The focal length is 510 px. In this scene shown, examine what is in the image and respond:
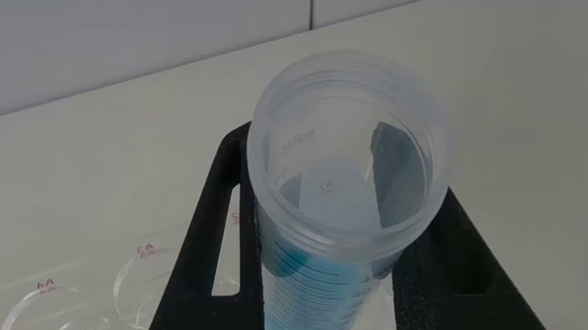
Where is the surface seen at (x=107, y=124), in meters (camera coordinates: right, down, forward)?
(-0.124, -0.027, 0.331)

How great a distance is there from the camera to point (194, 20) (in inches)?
13.66

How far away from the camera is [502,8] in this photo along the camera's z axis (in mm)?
426

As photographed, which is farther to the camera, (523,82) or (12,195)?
(523,82)

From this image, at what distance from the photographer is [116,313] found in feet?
0.810

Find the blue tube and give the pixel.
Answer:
[335, 222]

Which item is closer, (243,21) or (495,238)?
(495,238)

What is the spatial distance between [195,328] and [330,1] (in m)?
0.349

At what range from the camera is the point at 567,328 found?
9.74 inches

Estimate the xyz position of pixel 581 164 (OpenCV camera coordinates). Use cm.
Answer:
(17.7, -0.1, 31.6)

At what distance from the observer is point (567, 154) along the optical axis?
32.1 cm

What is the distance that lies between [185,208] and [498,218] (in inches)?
6.96

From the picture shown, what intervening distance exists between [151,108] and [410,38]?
0.673 feet

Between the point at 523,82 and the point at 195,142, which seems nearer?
the point at 195,142

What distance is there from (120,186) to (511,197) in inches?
9.04

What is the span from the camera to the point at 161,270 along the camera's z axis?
26.4 cm

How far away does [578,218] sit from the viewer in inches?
11.40

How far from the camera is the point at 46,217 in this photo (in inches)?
11.16
